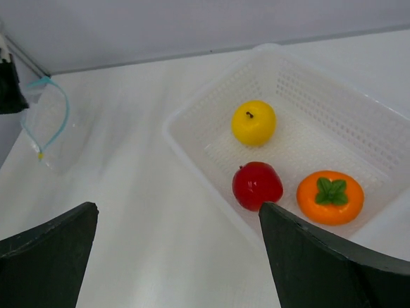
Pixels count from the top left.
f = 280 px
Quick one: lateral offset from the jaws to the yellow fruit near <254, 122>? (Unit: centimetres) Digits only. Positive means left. -12
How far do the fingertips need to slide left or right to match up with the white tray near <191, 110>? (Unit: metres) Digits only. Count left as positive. -0.02
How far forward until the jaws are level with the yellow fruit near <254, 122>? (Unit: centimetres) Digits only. 28
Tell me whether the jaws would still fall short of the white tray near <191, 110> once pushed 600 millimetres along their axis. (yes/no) No.
